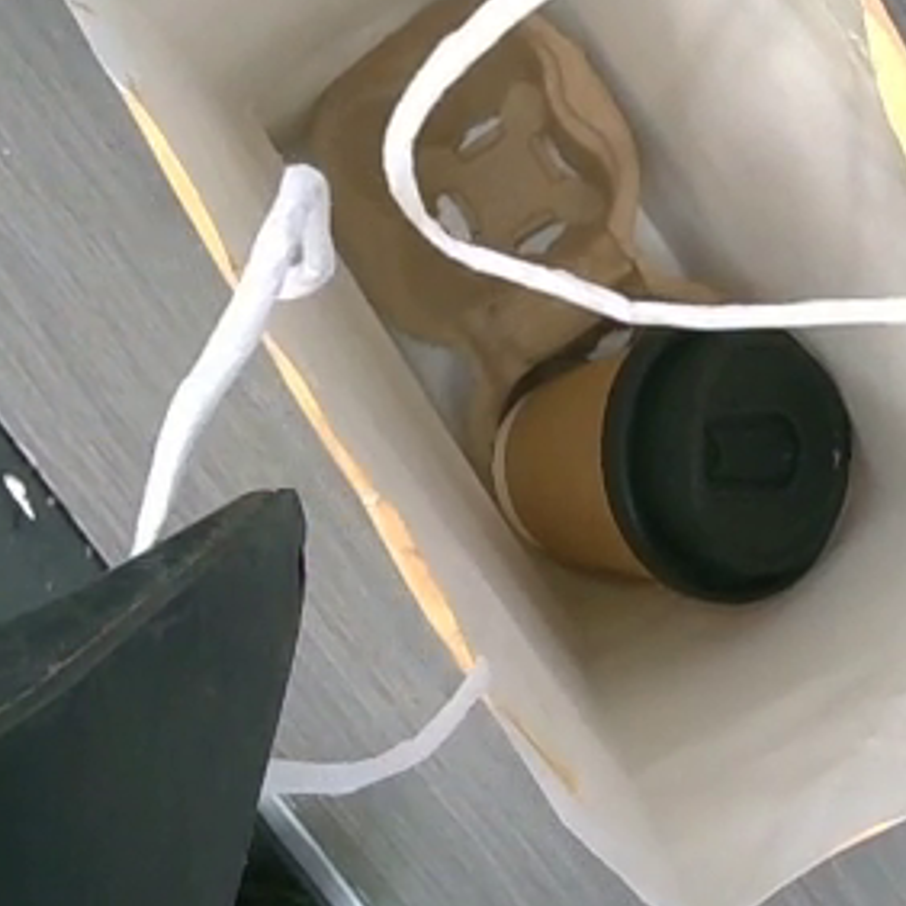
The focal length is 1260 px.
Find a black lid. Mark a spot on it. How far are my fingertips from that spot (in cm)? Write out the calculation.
Where the fingertips would meet: at (611, 536), depth ≈ 14.9 cm
Black lid: at (727, 435), depth ≈ 36.2 cm
Ahead = object depth - fingertip depth = 36.2 - 14.9 = 21.3 cm
Right of the fingertips ≈ 2.9 cm
Down from the fingertips ≈ -0.3 cm
Straight-line distance = √(ahead² + right² + down²) = √(21.3² + 2.9² + (-0.3)²) = 21.5 cm
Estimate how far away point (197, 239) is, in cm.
45.9
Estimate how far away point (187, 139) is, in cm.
22.2
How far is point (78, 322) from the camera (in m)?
0.453
